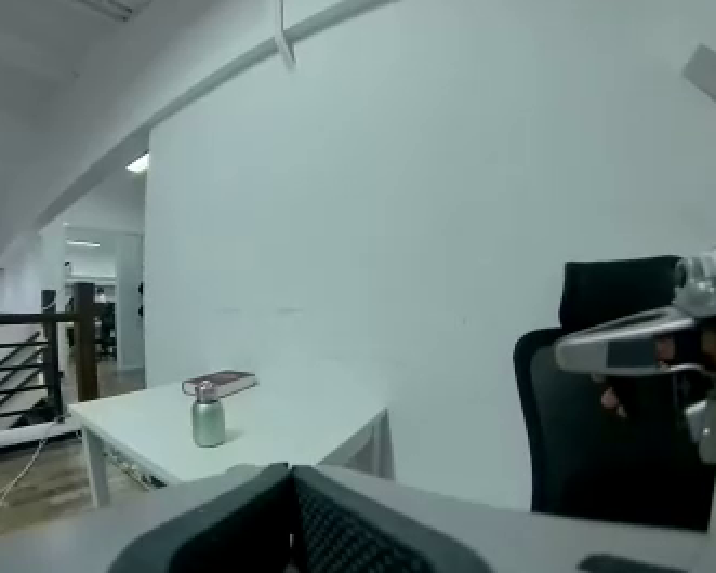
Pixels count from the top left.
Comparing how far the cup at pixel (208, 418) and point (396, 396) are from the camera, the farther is point (396, 396).
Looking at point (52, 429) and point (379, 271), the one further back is point (52, 429).
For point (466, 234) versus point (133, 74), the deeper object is point (133, 74).
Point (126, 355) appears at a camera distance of 4.47 meters.
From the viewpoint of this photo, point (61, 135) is 2.35 meters away.
